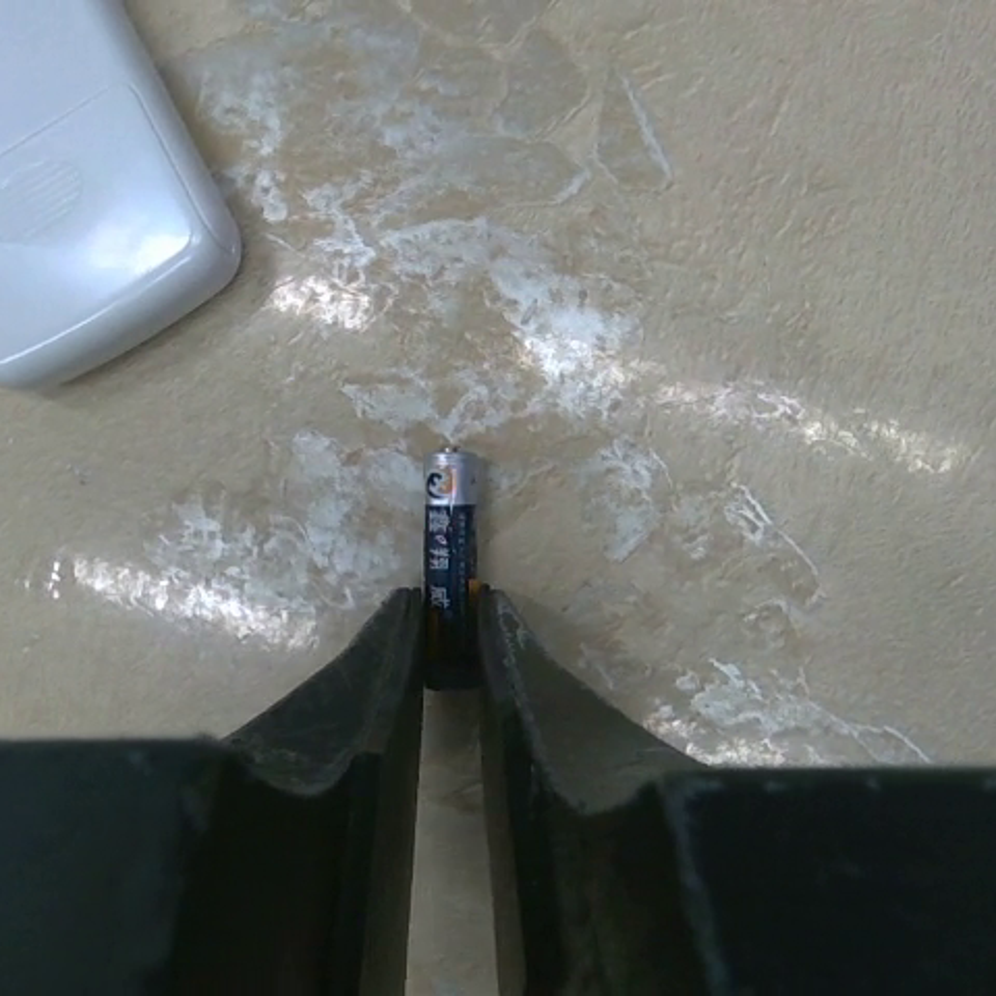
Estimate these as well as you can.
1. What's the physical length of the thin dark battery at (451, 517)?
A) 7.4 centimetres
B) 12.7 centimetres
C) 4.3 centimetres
C
